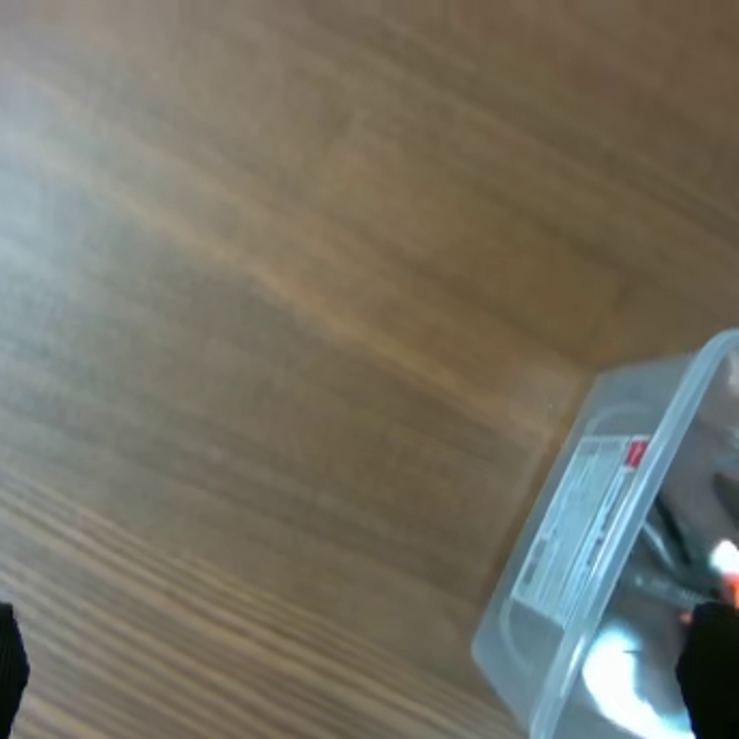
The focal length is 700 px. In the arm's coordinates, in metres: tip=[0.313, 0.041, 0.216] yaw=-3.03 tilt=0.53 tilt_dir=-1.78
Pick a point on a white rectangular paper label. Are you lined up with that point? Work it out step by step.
White rectangular paper label: at (578, 523)
Where the gripper would land: (261, 483)
Offset right in the image ≈ 0.126 m
Offset up in the image ≈ -0.011 m
Image right, in the arm's axes = (cos(yaw), sin(yaw)) = (cos(-3.03), sin(-3.03)) = (-0.994, -0.111)
Image up, in the arm's axes = (-sin(yaw), cos(yaw)) = (0.111, -0.994)
Move = offset right × image right + offset up × image up = 0.126 × (-0.994, -0.111) + (-0.011) × (0.111, -0.994) = (-0.126, -0.003) m
Goal = tip + move = (0.313, 0.041) + (-0.126, -0.003) = (0.187, 0.038) m
Length of the move = √((-0.126)² + (-0.003)²) = 0.126 m
Lined up (within 0.02 m)? 0.126 ≥ 0.02, so no
